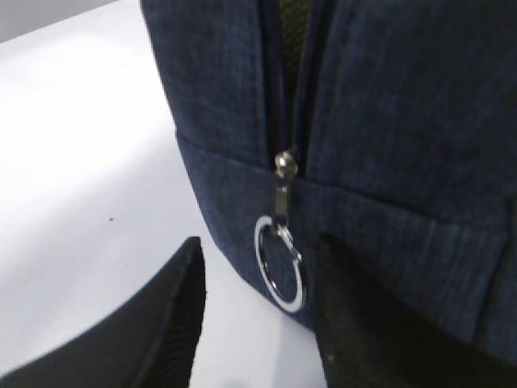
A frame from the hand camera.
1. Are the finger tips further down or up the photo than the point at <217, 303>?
In the photo, the finger tips appear further up.
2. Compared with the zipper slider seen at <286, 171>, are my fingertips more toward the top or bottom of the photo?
The fingertips are closer to the bottom edge than the zipper slider seen at <286, 171>.
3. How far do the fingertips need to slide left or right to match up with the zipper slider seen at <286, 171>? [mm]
Taken left-right from the claw, the zipper slider seen at <286, 171> is located 8 mm to the right.
